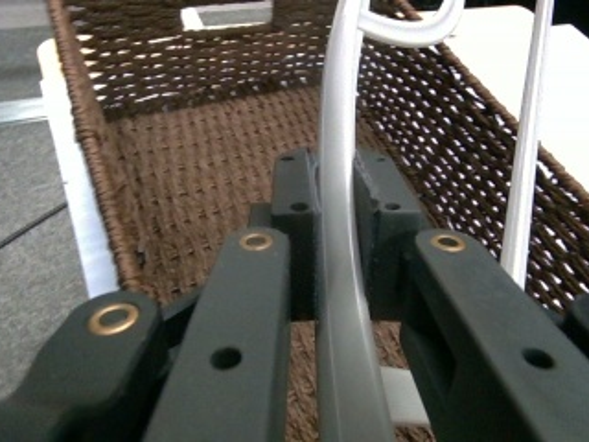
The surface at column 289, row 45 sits 0.391 m from the camera.
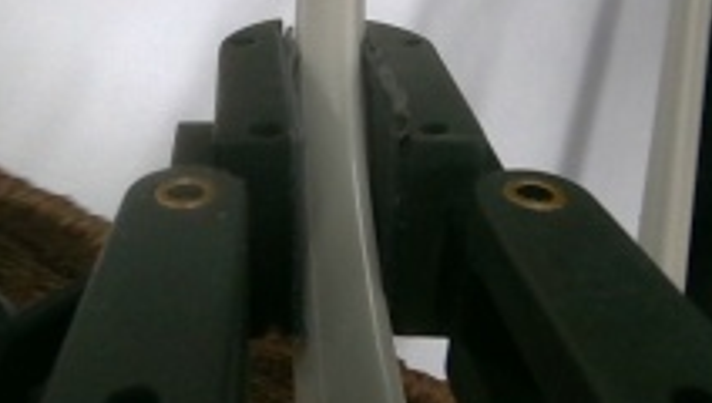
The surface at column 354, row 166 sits 0.089 m from the camera.
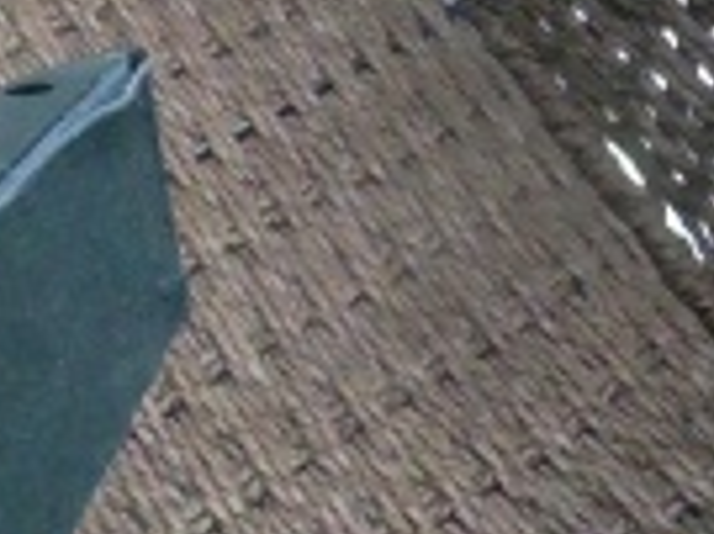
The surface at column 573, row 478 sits 0.229 m from the camera.
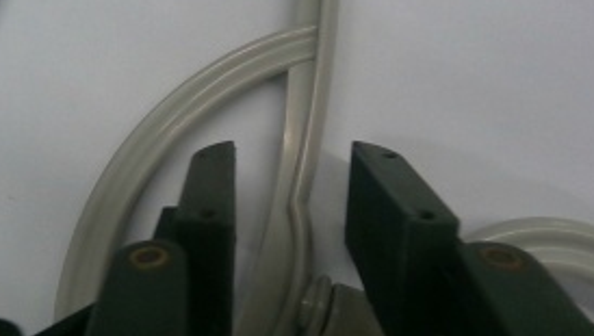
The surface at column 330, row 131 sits 0.116 m from the camera.
